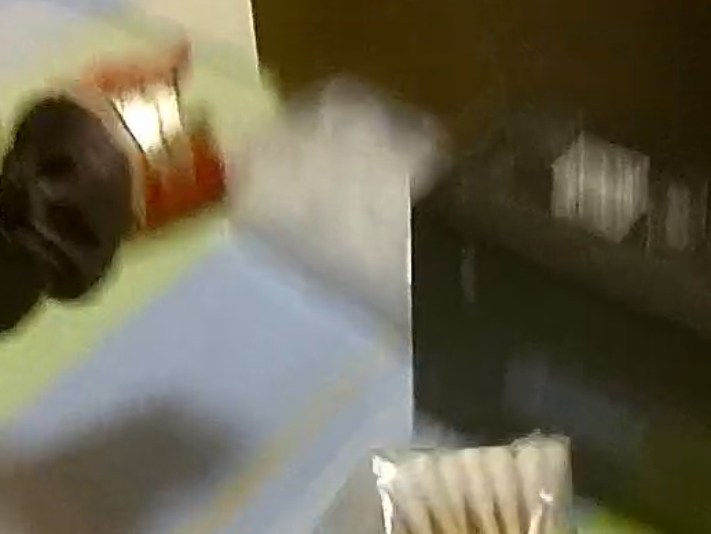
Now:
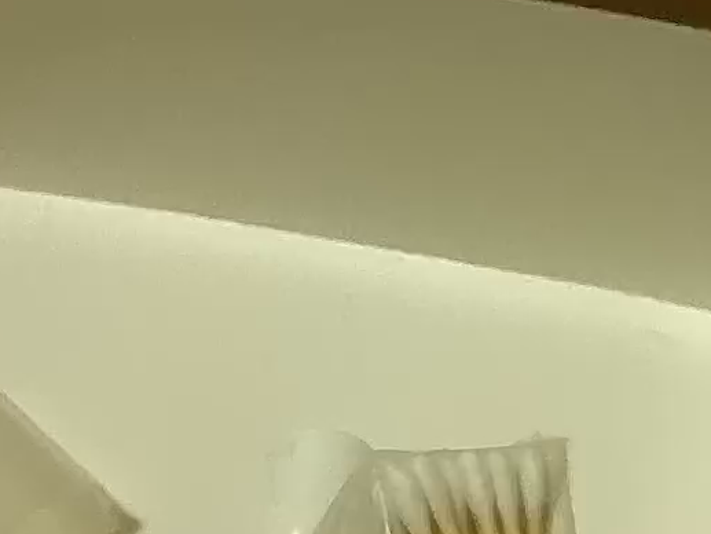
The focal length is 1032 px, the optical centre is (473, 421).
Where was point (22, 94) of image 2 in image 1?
out of view
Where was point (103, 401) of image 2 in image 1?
out of view
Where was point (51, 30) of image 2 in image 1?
out of view
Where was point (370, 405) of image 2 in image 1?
out of view
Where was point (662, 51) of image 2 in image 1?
out of view
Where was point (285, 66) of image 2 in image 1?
out of view
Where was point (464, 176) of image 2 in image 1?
out of view
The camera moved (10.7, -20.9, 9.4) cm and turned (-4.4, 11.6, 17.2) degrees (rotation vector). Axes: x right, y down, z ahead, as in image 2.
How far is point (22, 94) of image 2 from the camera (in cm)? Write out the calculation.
In image 1: out of view, so can't triangulate
Depth by eye ≈ 30.5 cm
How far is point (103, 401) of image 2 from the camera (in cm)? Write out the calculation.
In image 1: out of view, so can't triangulate
Depth by eye ≈ 30.0 cm
